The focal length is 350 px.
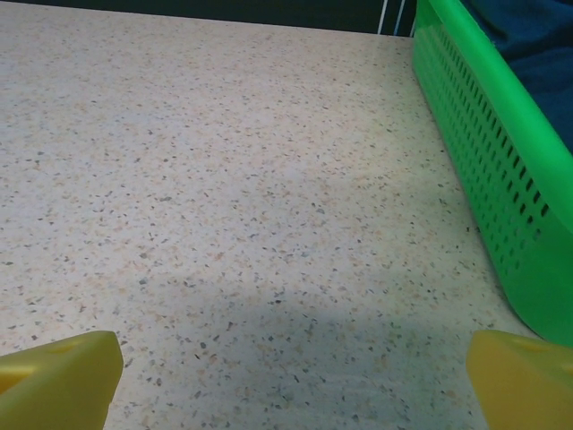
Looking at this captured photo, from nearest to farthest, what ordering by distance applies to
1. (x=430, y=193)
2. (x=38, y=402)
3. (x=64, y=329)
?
(x=38, y=402)
(x=64, y=329)
(x=430, y=193)

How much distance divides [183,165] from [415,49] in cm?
23.6

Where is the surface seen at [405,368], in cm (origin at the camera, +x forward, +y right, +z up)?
(16.6, 5.6, -7.1)

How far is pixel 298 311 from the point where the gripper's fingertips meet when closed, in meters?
0.091

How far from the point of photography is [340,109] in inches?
11.82

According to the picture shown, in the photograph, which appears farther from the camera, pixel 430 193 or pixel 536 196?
pixel 430 193

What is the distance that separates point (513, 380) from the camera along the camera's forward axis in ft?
0.249

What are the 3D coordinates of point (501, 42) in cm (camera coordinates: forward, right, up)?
(18.3, 11.3, 9.3)

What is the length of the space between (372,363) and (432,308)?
4.6 centimetres

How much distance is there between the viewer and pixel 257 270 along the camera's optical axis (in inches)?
7.78

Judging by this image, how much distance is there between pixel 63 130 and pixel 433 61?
29.2cm

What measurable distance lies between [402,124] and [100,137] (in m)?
0.240

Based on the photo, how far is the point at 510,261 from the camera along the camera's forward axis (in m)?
0.173

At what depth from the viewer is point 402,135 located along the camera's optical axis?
0.919 feet

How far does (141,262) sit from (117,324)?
37 millimetres

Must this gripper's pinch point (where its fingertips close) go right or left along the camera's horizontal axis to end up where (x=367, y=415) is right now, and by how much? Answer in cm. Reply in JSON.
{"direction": "right", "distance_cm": 3.4}

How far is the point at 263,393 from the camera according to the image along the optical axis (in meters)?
0.157

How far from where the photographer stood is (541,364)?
7.0 centimetres

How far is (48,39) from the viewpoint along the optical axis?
36.4 cm

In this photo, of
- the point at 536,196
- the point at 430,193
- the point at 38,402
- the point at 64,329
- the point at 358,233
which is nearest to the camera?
the point at 38,402

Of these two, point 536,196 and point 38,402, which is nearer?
point 38,402

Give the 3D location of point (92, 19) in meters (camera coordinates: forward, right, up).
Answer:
(0.398, -0.224, 0.229)

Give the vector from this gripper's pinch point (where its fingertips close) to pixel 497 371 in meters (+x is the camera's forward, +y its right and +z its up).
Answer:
(-0.012, 0.048, -0.001)

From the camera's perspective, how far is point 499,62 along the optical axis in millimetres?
154

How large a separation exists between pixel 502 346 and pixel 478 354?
11 mm

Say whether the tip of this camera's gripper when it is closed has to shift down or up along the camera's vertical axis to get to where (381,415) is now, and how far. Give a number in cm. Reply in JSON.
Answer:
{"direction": "down", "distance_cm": 5.2}

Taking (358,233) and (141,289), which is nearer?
(141,289)
